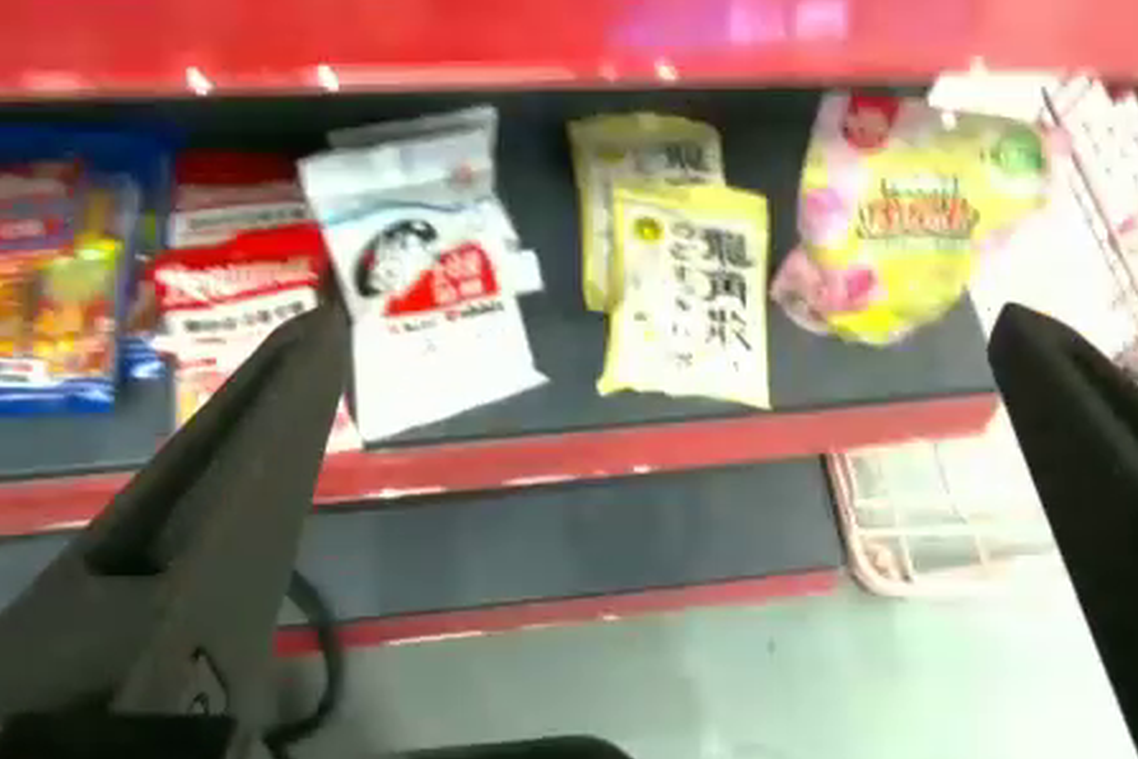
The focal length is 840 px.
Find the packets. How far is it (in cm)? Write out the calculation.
Position in the image: (413, 261)
Opposite edges: (343, 290), (522, 251)
Size in pixels = √((522 - 343)² + (290 - 251)²) = 183 px
Physical size ≈ 13.6 cm
Distance from the camera = focal length × physical size / size in pixels = 840 × 13.6 / 183 = 62.4 cm
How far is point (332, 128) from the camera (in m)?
0.695
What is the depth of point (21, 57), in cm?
23.9
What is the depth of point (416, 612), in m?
0.948
